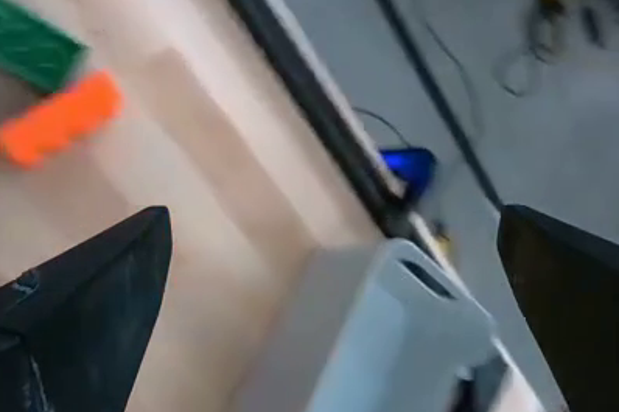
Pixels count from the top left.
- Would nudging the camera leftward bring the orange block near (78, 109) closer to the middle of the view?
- Yes.
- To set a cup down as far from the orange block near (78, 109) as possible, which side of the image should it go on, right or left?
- Right.
